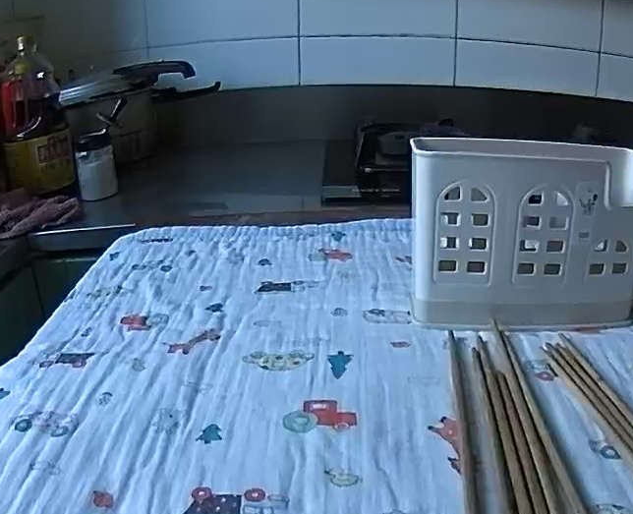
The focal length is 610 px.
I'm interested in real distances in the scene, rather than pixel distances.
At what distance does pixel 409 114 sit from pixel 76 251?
0.74 m

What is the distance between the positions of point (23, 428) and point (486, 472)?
0.982 feet

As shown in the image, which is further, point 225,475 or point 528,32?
point 528,32

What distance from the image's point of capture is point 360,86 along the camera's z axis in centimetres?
124.9

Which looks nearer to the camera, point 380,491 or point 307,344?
point 380,491

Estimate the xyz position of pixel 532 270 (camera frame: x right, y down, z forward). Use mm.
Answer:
(168, 8, 454)

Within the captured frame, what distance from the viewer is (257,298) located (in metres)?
0.55

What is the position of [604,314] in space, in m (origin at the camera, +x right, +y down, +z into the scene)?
(0.240, 0.042, 0.465)

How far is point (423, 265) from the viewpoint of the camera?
467 millimetres

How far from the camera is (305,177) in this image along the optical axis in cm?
99.5

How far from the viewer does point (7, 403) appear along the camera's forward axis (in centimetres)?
39.5

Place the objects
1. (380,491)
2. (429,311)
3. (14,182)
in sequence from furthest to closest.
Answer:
(14,182)
(429,311)
(380,491)

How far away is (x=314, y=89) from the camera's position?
1255 mm

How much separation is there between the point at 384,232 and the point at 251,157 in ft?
1.78

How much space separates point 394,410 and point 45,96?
0.87 meters

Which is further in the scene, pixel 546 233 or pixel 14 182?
pixel 14 182

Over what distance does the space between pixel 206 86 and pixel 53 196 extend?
1.494 ft

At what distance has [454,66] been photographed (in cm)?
124.5

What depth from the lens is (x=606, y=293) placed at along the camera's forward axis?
18.04 inches

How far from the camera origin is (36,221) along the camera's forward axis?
2.754ft

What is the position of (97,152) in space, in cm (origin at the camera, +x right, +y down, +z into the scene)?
(-35.6, -17.9, 94.1)

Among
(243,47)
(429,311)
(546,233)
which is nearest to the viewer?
(546,233)

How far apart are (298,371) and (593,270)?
0.25m
